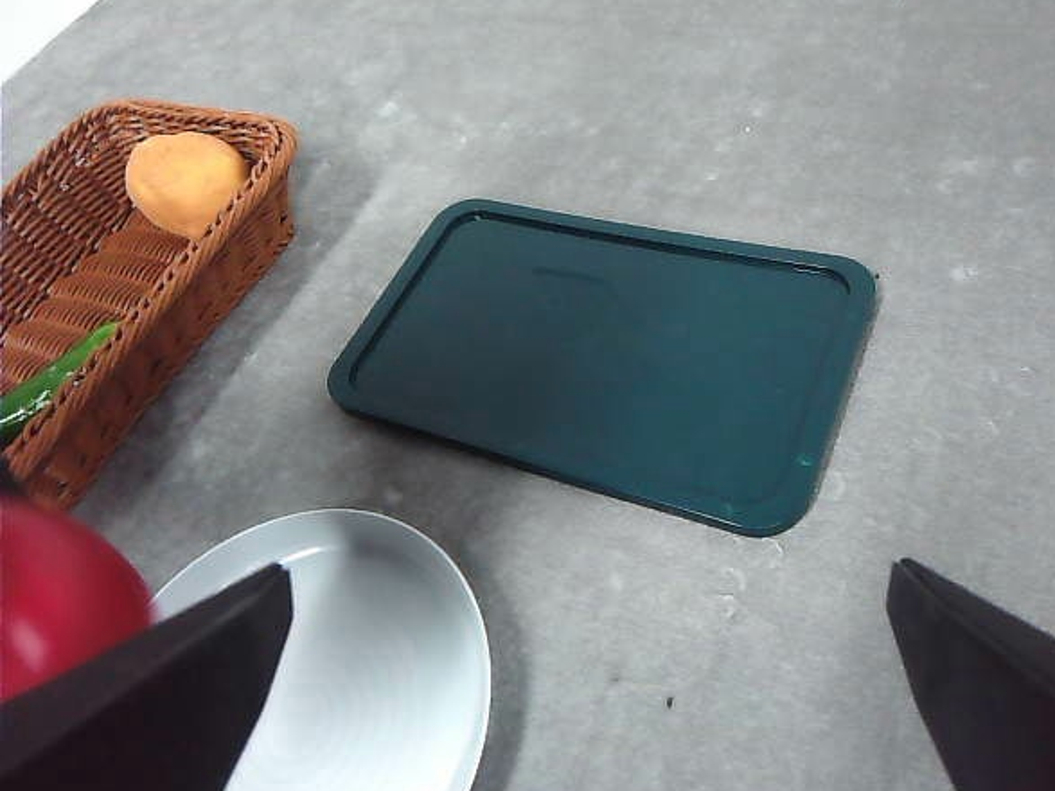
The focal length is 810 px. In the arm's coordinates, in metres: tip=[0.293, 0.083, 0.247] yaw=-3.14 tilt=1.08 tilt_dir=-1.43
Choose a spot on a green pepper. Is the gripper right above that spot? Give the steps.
Green pepper: pixel (18, 399)
Where the gripper would land: below the image
Error right in the image ≈ -0.358 m
Error up in the image ≈ 0.222 m
Image right, in the arm's axes = (cos(yaw), sin(yaw)) = (cos(-3.14), sin(-3.14)) = (-1.000, -0.002)
Image up, in the arm's axes = (-sin(yaw), cos(yaw)) = (0.002, -1.000)
Move = error right · image right + error up · image up = -0.358 · (-1.000, -0.002) + 0.222 · (0.002, -1.000) = (0.358, -0.221) m
Goal = tip + move = (0.293, 0.083) + (0.358, -0.221) = (0.651, -0.138) m
Length of the move = √(0.358² + (-0.221)²) = 0.421 m
Lined up (within 0.02 m)? 0.421 ≥ 0.02, so no
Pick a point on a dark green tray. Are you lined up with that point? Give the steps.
Dark green tray: pixel (653, 367)
Where the gripper would land: below the image
Error right in the image ≈ -0.017 m
Error up in the image ≈ 0.218 m
Image right, in the arm's axes = (cos(yaw), sin(yaw)) = (cos(-3.14), sin(-3.14)) = (-1.000, -0.002)
Image up, in the arm's axes = (-sin(yaw), cos(yaw)) = (0.002, -1.000)
Move = error right · image right + error up · image up = -0.017 · (-1.000, -0.002) + 0.218 · (0.002, -1.000) = (0.017, -0.218) m
Goal = tip + move = (0.293, 0.083) + (0.017, -0.218) = (0.310, -0.135) m
Length of the move = √(0.017² + (-0.218)²) = 0.219 m
Lined up (within 0.02 m)? 0.219 ≥ 0.02, so no
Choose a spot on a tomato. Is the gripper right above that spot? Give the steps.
Tomato: pixel (74, 597)
Where the gripper would land: below the image
Error right in the image ≈ -0.112 m
Error up in the image ≈ 0.017 m
Image right, in the arm's axes = (cos(yaw), sin(yaw)) = (cos(-3.14), sin(-3.14)) = (-1.000, -0.002)
Image up, in the arm's axes = (-sin(yaw), cos(yaw)) = (0.002, -1.000)
Move = error right · image right + error up · image up = -0.112 · (-1.000, -0.002) + 0.017 · (0.002, -1.000) = (0.112, -0.017) m
Goal = tip + move = (0.293, 0.083) + (0.112, -0.017) = (0.405, 0.066) m
Length of the move = √(0.112² + (-0.017)²) = 0.113 m
Lined up (within 0.02 m)? 0.113 ≥ 0.02, so no
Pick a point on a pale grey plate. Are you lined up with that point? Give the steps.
Pale grey plate: pixel (369, 732)
Where the gripper would land: below the image
Error right in the image ≈ -0.144 m
Error up in the image ≈ 0.050 m
Image right, in the arm's axes = (cos(yaw), sin(yaw)) = (cos(-3.14), sin(-3.14)) = (-1.000, -0.002)
Image up, in the arm's axes = (-sin(yaw), cos(yaw)) = (0.002, -1.000)
Move = error right · image right + error up · image up = -0.144 · (-1.000, -0.002) + 0.050 · (0.002, -1.000) = (0.144, -0.050) m
Goal = tip + move = (0.293, 0.083) + (0.144, -0.050) = (0.437, 0.033) m
Length of the move = √(0.144² + (-0.050)²) = 0.152 m
Lined up (within 0.02 m)? 0.152 ≥ 0.02, so no
